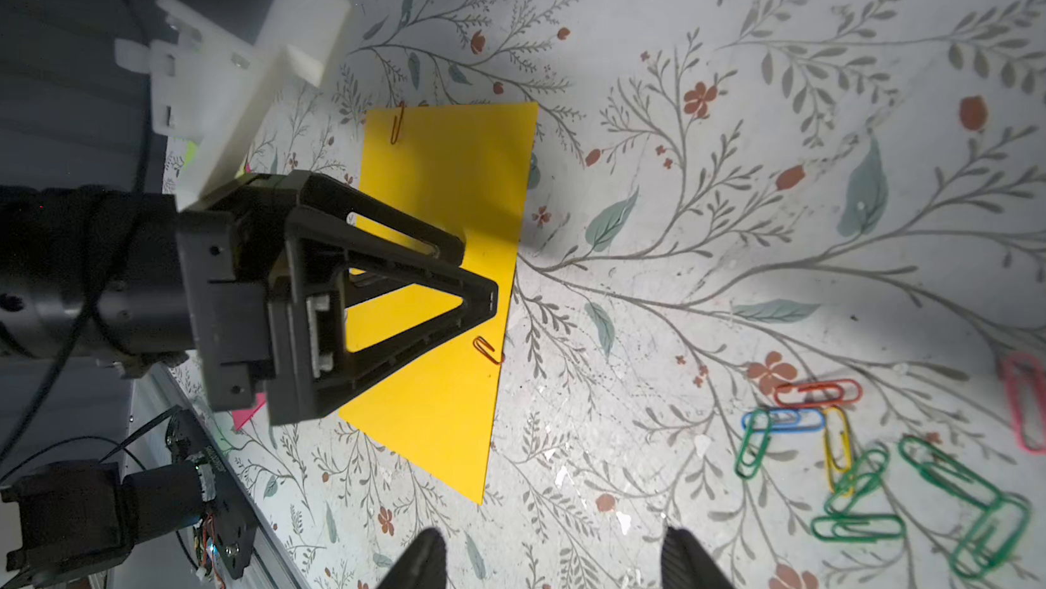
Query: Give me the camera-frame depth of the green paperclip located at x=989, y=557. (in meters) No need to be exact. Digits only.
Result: 0.13
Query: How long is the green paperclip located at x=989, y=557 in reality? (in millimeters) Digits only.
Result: 30
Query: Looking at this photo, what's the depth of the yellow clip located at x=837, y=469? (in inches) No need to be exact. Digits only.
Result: 6
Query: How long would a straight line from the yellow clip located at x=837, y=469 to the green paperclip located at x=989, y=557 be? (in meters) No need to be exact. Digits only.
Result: 0.04
